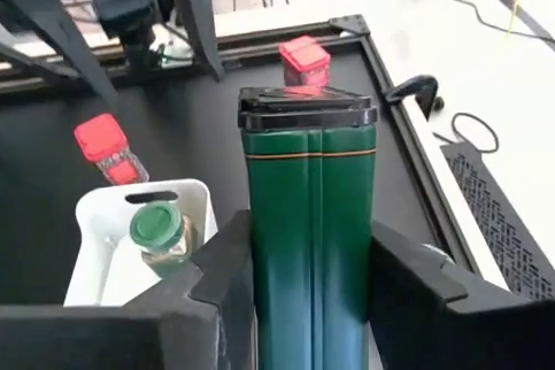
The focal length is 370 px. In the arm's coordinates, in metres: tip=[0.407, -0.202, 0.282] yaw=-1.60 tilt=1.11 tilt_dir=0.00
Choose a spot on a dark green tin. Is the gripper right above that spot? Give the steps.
Dark green tin: pixel (308, 205)
Going straight down, the gripper lands at: (305, 227)
Offset right in the picture ≈ -0.001 m
Offset up in the picture ≈ -0.010 m (as if seen from straight overhead; perspective puts the point's pixel above the landing spot)
Picture right, in the arm's axes = (cos(yaw), sin(yaw)) = (cos(-1.60), sin(-1.60)) = (-0.029, -1.000)
Picture up, in the arm's axes = (-sin(yaw), cos(yaw)) = (1.000, -0.029)
Move = offset right × picture right + offset up × picture up = -0.001 × (-0.029, -1.000) + (-0.010) × (1.000, -0.029) = (-0.010, 0.001) m
Goal = tip + move = (0.407, -0.202) + (-0.010, 0.001) = (0.397, -0.201) m
Distance to move = √((-0.010)² + 0.001²) = 0.010 m
Lined up (within 0.02 m)? 0.010 < 0.02, so yes
